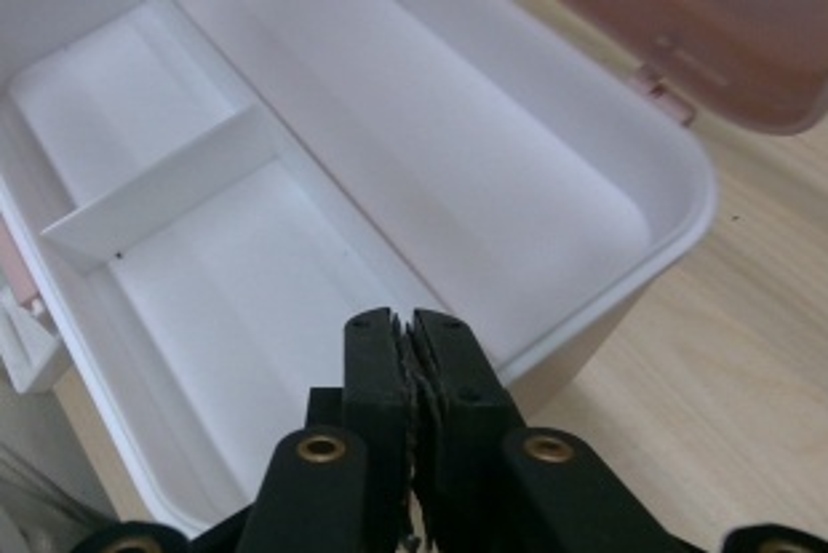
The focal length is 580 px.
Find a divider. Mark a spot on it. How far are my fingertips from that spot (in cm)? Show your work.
Where the fingertips would meet: pixel (397, 364), depth ≈ 11.2 cm
Divider: pixel (161, 188), depth ≈ 17.8 cm
Ahead = object depth − fingertip depth = 17.8 − 11.2 = 6.6 cm
Right of the fingertips ≈ -6.7 cm
Down from the fingertips ≈ -4.9 cm
Straight-line distance = √(ahead² + right² + down²) = √(6.6² + (-6.7)² + (-4.9)²) = 10.6 cm
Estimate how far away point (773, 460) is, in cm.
23.4
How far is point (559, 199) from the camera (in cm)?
17.6
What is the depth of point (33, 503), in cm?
34.3
